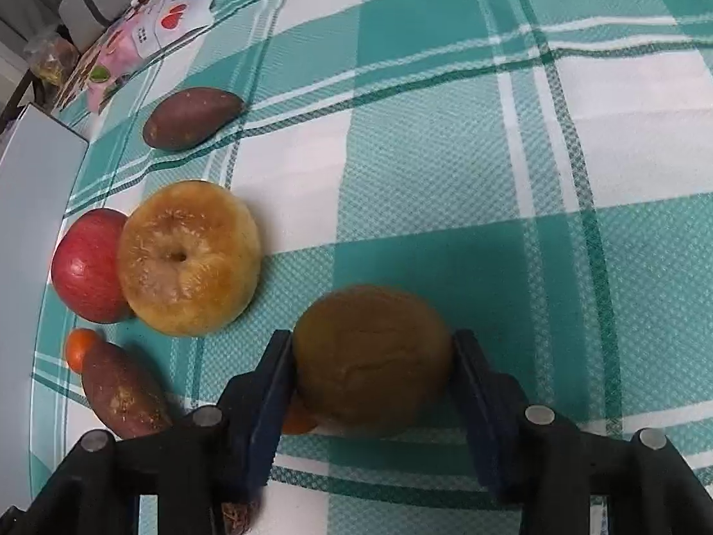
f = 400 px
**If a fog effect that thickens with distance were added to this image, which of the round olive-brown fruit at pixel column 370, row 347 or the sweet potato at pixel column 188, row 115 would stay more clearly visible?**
the round olive-brown fruit

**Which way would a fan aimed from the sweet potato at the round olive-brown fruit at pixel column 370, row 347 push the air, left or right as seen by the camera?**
right

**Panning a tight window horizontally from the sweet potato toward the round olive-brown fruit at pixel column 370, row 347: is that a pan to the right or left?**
right

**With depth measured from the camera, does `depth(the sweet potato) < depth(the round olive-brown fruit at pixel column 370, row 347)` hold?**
no

